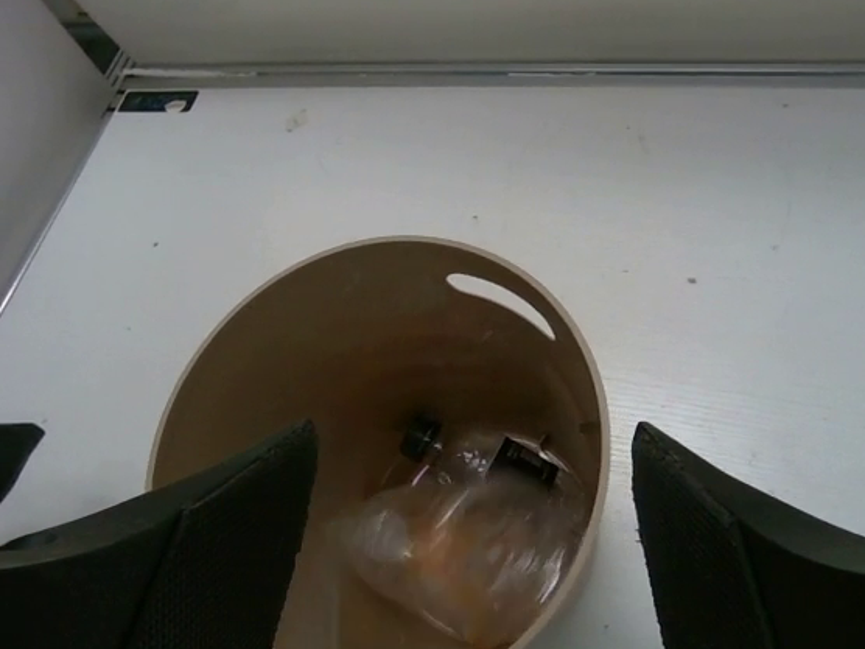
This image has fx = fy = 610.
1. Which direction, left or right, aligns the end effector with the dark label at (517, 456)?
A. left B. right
B
